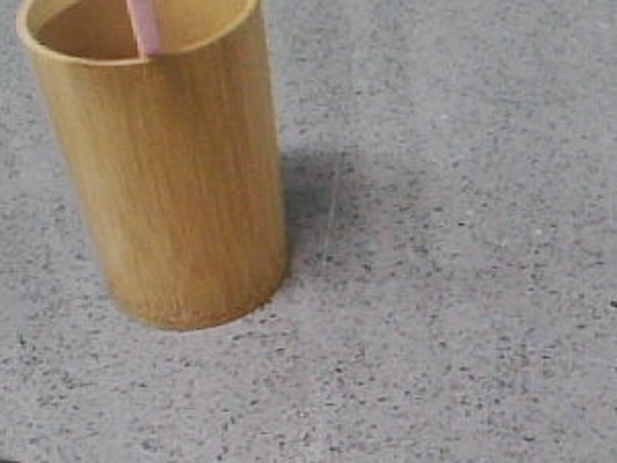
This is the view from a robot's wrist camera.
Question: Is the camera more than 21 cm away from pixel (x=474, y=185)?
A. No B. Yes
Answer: B

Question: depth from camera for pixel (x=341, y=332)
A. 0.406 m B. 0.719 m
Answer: A

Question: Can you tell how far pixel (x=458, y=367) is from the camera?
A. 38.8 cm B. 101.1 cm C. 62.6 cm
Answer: A

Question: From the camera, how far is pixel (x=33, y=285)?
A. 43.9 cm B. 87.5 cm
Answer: A

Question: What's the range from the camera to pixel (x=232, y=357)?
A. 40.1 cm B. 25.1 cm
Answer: A

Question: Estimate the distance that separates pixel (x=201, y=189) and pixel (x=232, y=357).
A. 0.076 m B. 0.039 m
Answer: A

